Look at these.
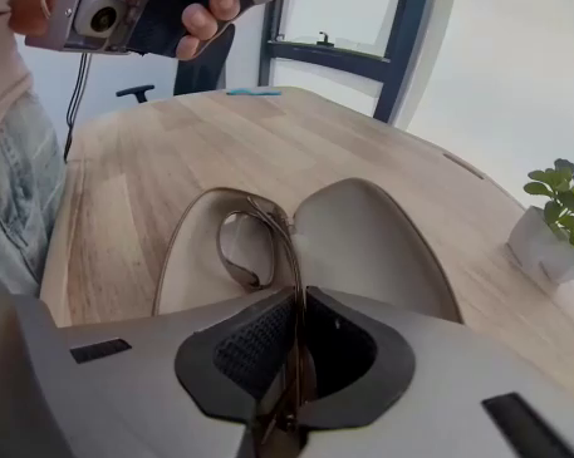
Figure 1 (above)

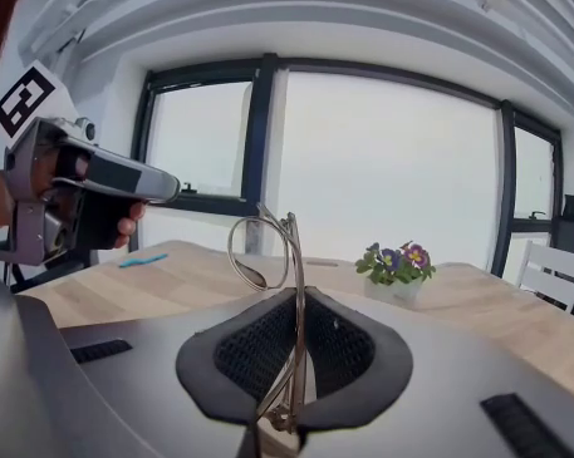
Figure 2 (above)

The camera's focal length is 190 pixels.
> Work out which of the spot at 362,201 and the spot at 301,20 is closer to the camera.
spot at 301,20
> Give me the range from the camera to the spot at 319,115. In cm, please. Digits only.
94.0
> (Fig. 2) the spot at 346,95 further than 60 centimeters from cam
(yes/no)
Yes
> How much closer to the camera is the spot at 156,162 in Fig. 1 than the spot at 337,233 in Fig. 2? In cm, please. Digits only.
85.0
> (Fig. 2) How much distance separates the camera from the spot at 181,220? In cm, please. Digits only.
112.6
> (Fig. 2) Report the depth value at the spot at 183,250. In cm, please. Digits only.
71.2
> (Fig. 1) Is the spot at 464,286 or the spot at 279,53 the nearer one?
spot at 464,286
